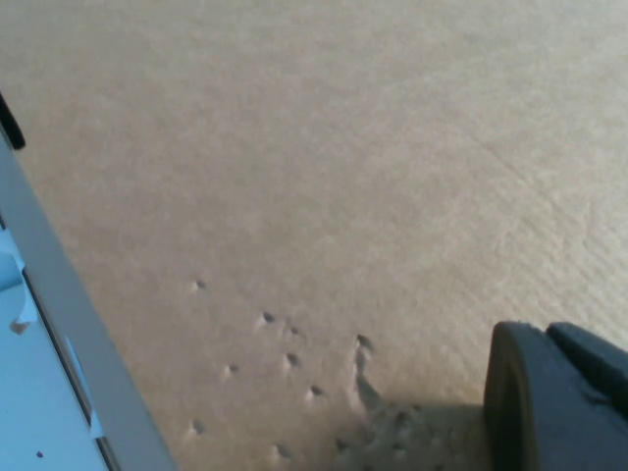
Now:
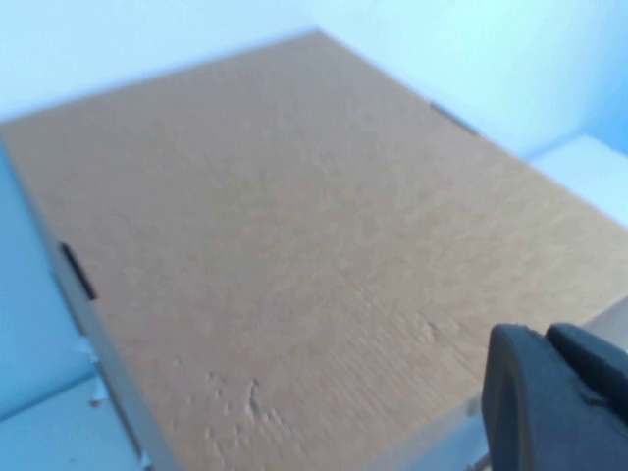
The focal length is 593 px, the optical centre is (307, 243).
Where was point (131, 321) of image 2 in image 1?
[97, 197]
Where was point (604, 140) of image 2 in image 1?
out of view
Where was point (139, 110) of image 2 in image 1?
out of view
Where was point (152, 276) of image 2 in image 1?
[137, 118]
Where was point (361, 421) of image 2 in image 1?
hidden
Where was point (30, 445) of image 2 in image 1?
out of view
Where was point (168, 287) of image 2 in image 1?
[169, 141]
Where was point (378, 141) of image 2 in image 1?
out of view
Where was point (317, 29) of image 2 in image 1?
out of view
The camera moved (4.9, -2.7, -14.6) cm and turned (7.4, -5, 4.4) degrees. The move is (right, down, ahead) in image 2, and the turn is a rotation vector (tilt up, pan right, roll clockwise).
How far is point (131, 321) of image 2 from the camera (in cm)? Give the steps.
Same point in image 1: (97, 197)
Lens distortion: small
With the camera's turn undone = (97, 197) rotated by (-7.4, 5, -4.4) degrees = (154, 288)
Parallax in y = 288 − 321 = -33 px
Pixels from centre = 288 − 243 = 45 px
Depth = (focal length × move down − pixels from centre × move ahead) / parallax = (593 × (-2.7) − 45 × (-14.6)) / (-33) = (-1601.1 − (-657)) / (-33) = -944.1 / (-33) = 28.6 cm
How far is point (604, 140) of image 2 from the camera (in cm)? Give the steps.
Same point in image 1: out of view, so can't triangulate
Depth ≈ 96.3 cm
